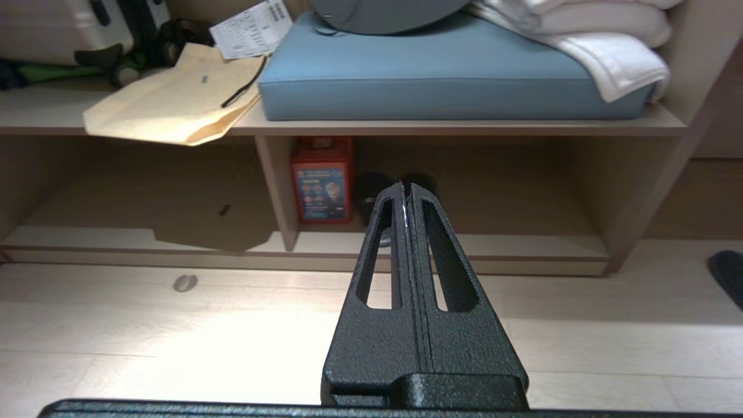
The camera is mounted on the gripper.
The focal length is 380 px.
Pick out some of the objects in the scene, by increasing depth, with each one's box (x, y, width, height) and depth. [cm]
white towel: [465, 3, 205, 100]; 64.7 cm
blue cushion: [259, 13, 393, 107]; 68.4 cm
white towel: [475, 0, 197, 48]; 71.3 cm
suitcase: [0, 0, 170, 73]; 77.4 cm
brown paper envelope: [83, 44, 181, 102]; 77.5 cm
red box: [291, 136, 62, 87]; 91.0 cm
dark gray round object: [174, 275, 24, 18]; 97.6 cm
wooden shelf unit: [0, 0, 743, 276]; 106.8 cm
black slipper: [353, 172, 43, 54]; 108.7 cm

